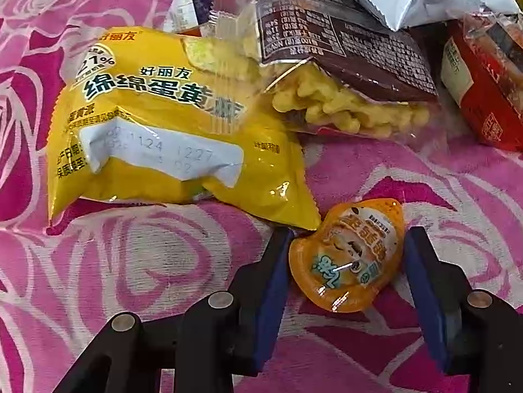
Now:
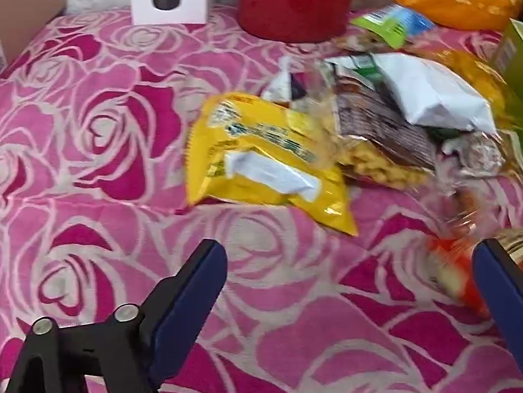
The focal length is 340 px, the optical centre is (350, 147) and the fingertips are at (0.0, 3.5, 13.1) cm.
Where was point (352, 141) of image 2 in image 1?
[288, 68]
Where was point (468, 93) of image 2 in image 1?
out of view
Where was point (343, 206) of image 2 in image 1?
[290, 183]
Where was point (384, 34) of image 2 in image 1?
out of view
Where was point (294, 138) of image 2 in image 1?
[200, 82]
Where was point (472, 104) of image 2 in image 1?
out of view
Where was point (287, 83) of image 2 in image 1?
out of view
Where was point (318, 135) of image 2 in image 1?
[239, 68]
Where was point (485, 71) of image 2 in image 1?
out of view
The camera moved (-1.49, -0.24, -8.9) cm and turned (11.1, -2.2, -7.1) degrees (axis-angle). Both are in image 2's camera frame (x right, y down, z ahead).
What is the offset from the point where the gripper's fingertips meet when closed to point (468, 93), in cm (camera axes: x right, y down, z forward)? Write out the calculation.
Match in image 1: out of view, so can't triangulate
Estimated depth ~ 23.1 cm
Right of the camera ~ 8.5 cm
Down from the camera ~ -3.9 cm
Offset = (right, down, depth) - fingertips = (8.5, -3.9, 23.1) - (0.0, 3.5, 13.1) = (8.5, -7.4, 10.0) cm
Would closing now pinch that exact spot? no
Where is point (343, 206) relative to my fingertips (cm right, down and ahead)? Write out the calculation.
Match in image 1: (290, 183)
Lens distortion: small
Without the rotation = (290, 183) rotated by (-11.1, 2.2, 7.1) degrees = (293, 244)
Disparity in x = 293 - 343 = -50 px
Pixels from centre = 293 - 350 = -57 px
Depth = (focal length * move right - pixels from centre * move ahead) / disparity = (340 * (-1.49) - (-57) * (-8.9)) / (-50) = (-506.6 - 507.3) / (-50) = -1013.9 / (-50) = 20.3 cm
Right of the camera = (x - centre x) * depth / focal length = (343 - 350) * 20.3 / 340 = -0.4 cm
Down from the camera = (y - centre y) * depth / focal length = (206 - 147) * 20.3 / 340 = 3.5 cm
Offset = (right, down, depth) - fingertips = (-0.4, 3.5, 20.3) - (0.0, 3.5, 13.1) = (-0.4, 0.0, 7.2) cm
Would closing now pinch that exact spot? no
